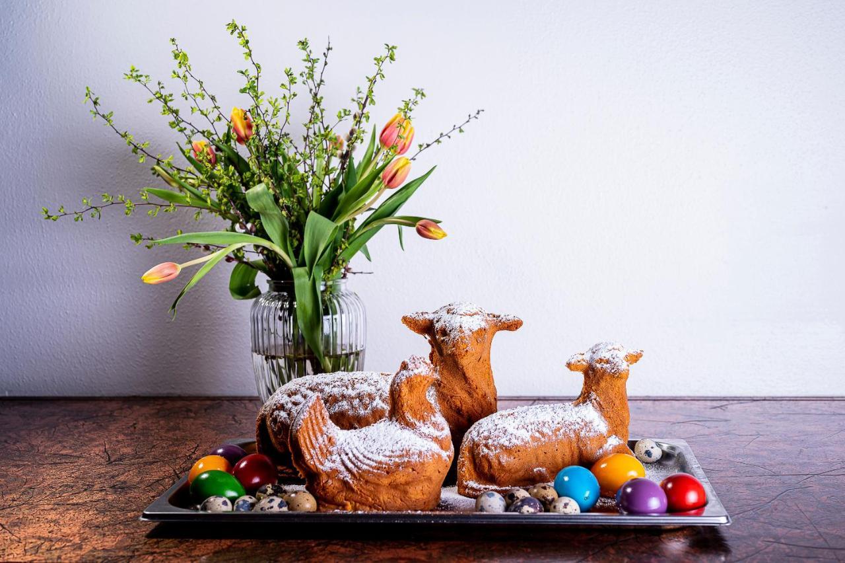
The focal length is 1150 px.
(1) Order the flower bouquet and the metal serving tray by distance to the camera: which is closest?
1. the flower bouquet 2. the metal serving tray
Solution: 2.
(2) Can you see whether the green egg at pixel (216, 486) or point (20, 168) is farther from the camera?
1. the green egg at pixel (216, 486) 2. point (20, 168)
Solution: 2.
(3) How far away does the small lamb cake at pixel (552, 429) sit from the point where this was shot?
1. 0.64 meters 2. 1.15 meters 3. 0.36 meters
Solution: 2.
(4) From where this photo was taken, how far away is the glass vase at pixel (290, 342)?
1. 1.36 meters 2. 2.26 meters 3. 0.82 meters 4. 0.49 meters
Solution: 1.
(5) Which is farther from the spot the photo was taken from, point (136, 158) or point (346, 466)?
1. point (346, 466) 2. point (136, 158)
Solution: 2.
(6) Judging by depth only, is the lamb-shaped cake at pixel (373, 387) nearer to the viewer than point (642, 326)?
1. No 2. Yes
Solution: 2.
